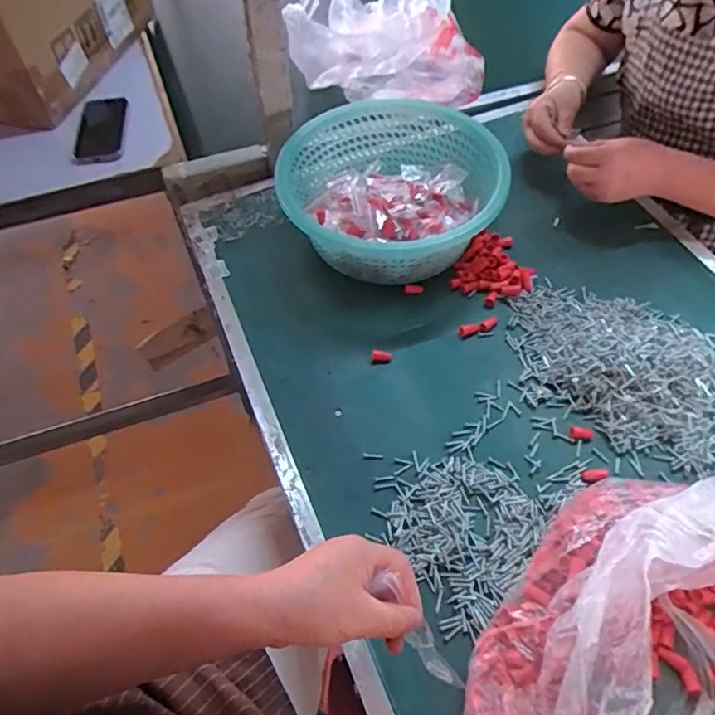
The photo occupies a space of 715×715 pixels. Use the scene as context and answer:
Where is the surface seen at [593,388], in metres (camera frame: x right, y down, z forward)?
(0.251, 0.033, 0.600)

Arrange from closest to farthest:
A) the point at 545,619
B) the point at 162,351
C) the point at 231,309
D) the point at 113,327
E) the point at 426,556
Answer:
1. the point at 545,619
2. the point at 426,556
3. the point at 231,309
4. the point at 162,351
5. the point at 113,327

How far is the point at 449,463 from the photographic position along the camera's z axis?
568 millimetres

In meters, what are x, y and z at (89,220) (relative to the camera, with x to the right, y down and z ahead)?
(-0.842, -0.432, 1.774)

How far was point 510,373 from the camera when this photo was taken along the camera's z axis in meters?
0.624

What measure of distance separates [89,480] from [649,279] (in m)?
1.291

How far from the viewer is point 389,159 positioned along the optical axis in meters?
0.808

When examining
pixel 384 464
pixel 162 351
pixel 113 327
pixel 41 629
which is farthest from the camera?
pixel 113 327

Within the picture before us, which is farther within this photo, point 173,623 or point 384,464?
point 384,464

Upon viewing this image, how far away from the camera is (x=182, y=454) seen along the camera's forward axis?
1.438 meters

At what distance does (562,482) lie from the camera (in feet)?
1.823

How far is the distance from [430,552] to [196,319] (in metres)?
1.040

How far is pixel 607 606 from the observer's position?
40.0 cm

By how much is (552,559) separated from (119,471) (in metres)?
1.181

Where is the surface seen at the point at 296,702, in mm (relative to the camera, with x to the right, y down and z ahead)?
(-56, 320, 522)

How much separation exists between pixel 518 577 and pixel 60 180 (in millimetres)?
783

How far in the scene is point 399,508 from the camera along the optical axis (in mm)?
545

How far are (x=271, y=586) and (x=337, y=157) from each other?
1.921 feet

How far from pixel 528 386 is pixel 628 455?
119 mm

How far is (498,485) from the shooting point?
55.4 cm

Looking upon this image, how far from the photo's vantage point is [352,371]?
0.640 m

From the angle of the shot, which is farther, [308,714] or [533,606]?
[308,714]

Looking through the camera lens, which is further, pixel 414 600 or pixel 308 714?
pixel 308 714
